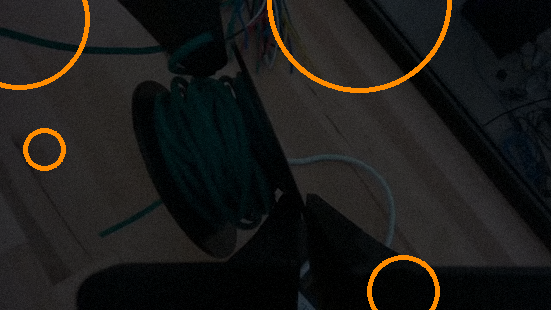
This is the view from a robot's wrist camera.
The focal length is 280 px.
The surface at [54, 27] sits 211 mm from the camera.
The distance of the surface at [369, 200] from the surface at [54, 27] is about 286 mm.
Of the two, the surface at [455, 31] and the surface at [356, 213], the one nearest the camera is the surface at [356, 213].
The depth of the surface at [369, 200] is 240 mm.
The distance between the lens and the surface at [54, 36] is 208 mm.
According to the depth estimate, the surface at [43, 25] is 209 mm from the camera.
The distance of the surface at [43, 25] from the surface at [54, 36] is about 12 mm.
